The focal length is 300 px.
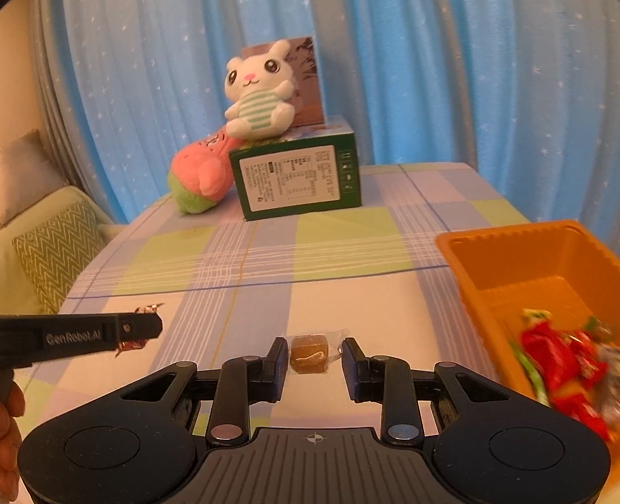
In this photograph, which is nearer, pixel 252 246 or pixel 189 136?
pixel 252 246

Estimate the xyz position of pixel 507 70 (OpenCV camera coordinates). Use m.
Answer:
(0.479, -0.457, 0.528)

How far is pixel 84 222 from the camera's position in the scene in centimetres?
103.2

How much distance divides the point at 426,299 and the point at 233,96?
0.446 metres

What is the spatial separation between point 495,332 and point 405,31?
0.749 metres

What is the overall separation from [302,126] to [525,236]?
438 mm

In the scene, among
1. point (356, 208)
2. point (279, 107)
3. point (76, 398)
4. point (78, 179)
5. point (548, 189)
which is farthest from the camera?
point (78, 179)

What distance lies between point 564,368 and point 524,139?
0.680 metres

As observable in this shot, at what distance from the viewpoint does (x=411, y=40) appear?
596mm

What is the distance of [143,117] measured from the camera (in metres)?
0.934

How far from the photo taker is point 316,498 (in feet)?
0.122

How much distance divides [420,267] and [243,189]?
311 mm

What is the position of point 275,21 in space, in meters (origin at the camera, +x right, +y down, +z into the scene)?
(-0.094, -0.618, 0.635)

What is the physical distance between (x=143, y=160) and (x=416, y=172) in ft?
3.415

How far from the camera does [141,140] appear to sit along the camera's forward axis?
1.006 m

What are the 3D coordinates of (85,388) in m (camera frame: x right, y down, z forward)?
(-0.266, 0.154, 0.256)

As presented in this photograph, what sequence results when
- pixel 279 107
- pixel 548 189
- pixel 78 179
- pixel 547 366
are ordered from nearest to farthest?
pixel 547 366 → pixel 279 107 → pixel 548 189 → pixel 78 179

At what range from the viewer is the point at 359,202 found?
1.638 feet

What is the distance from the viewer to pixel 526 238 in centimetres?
27.8

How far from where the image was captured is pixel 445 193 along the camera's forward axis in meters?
0.512

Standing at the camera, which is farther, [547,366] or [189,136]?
[189,136]

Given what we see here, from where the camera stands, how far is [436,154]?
724mm
